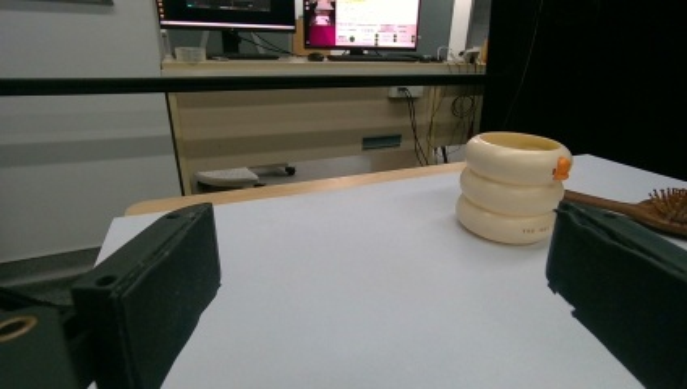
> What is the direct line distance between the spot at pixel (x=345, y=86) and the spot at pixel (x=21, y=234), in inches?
49.4 inches
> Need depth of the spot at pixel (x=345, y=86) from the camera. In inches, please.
It's 47.3 inches away.
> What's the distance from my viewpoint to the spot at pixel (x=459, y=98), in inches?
69.3 inches, roughly.
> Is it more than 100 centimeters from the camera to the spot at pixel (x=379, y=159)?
yes
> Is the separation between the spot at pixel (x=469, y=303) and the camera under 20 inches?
yes
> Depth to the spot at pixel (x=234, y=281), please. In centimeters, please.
About 29.7 centimeters from the camera.
